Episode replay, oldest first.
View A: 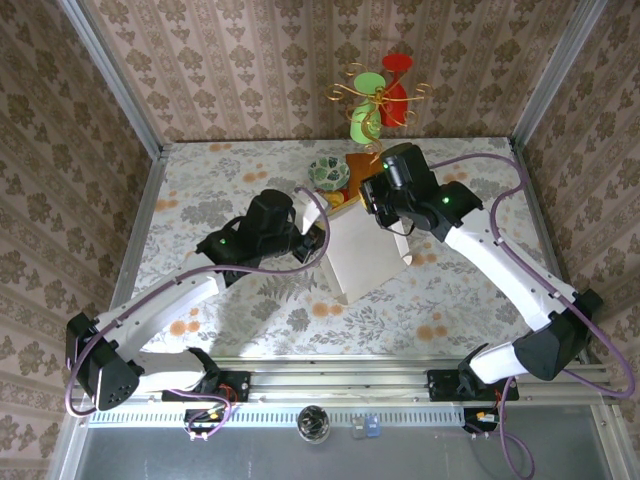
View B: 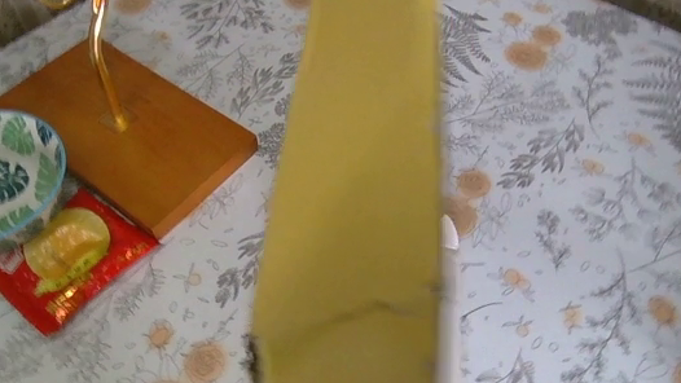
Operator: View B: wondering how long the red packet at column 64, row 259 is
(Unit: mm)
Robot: 98
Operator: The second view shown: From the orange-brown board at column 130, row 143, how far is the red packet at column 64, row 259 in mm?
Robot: 114
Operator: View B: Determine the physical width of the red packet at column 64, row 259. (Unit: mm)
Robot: 63
